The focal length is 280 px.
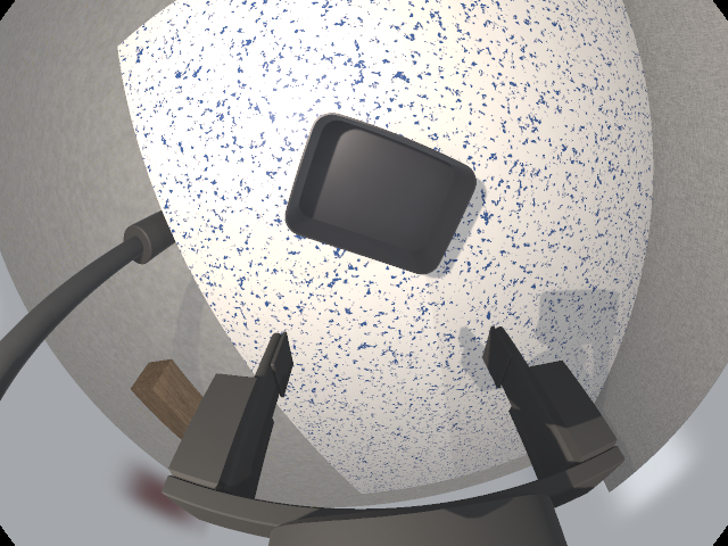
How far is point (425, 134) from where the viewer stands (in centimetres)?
39.5

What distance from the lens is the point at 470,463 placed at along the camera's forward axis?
0.925 m

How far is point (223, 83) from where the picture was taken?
0.340 m

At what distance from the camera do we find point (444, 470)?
0.937 meters

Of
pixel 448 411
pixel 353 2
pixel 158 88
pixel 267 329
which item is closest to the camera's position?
pixel 353 2

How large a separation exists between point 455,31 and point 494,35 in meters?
0.072

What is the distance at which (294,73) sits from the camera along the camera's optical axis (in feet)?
1.128

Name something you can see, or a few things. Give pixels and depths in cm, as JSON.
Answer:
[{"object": "bin", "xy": [378, 193], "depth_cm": 43.6}]

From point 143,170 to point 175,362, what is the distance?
4.731 feet

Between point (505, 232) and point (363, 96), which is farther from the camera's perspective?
point (505, 232)

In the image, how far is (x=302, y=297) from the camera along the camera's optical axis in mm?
525

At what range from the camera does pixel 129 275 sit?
139.0 cm

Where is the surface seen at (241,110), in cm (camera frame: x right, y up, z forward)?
(-20.0, 26.5, 36.6)

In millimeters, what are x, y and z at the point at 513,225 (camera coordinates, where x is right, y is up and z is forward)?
(284, 90, 465)

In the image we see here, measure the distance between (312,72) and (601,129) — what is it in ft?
1.881

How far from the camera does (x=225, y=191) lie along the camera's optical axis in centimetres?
42.7

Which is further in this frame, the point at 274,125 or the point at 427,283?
the point at 427,283

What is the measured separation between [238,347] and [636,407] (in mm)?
1285
